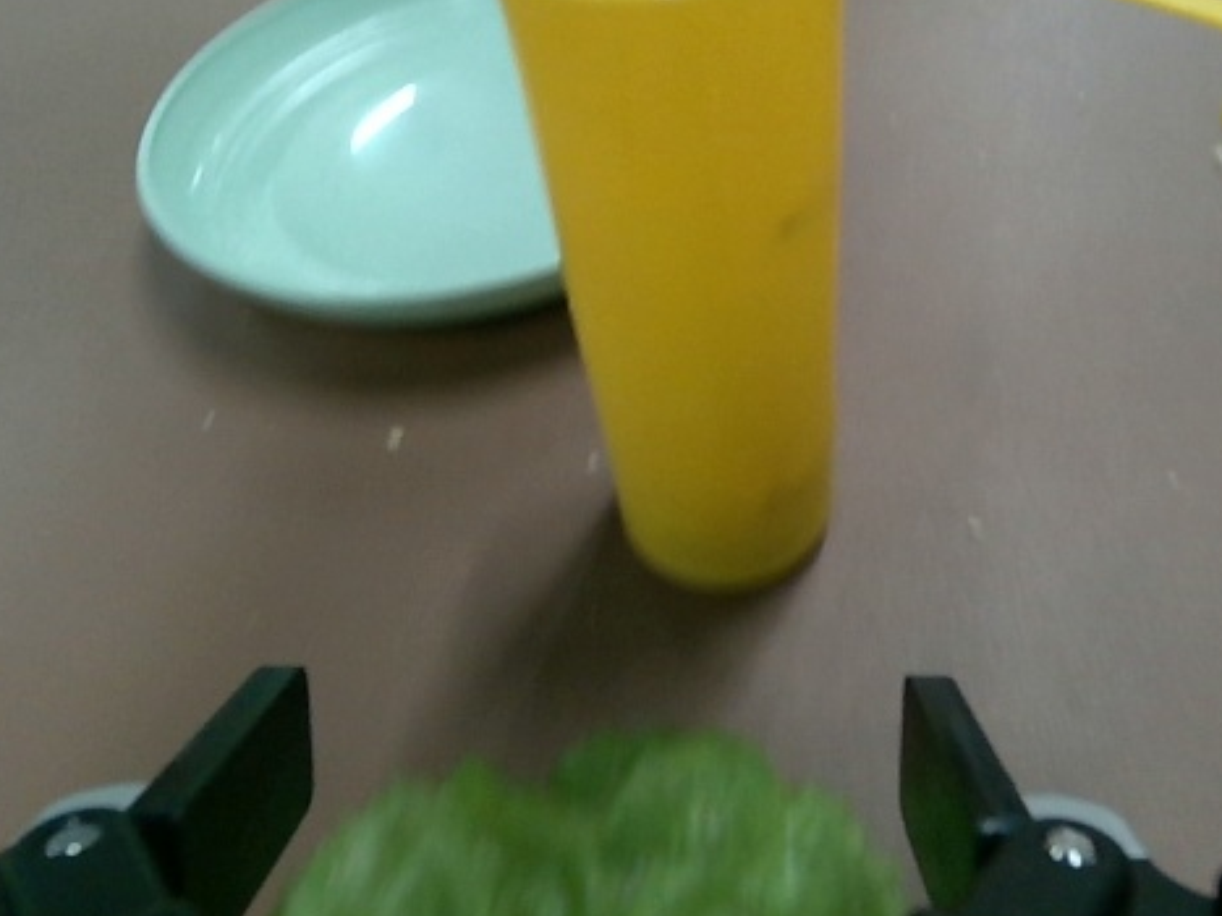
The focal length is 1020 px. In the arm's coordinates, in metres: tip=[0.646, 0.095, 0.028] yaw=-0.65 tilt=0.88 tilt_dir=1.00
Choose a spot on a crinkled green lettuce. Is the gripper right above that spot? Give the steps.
Crinkled green lettuce: at (660, 838)
Going straight down, the gripper lands at: (636, 756)
Gap right in the image ≈ 0.004 m
Gap up in the image ≈ -0.016 m
Image right, in the arm's axes = (cos(yaw), sin(yaw)) = (cos(-0.65), sin(-0.65)) = (0.796, -0.605)
Image up, in the arm's axes = (-sin(yaw), cos(yaw)) = (0.605, 0.796)
Move = gap right × image right + gap up × image up = 0.004 × (0.796, -0.605) + (-0.016) × (0.605, 0.796) = (-0.006, -0.015) m
New position = tip + move = (0.646, 0.095) + (-0.006, -0.015) = (0.640, 0.080) m
Distance to move = √((-0.006)² + (-0.015)²) = 0.016 m
Lined up (within 0.02 m)? 0.016 < 0.02, so yes
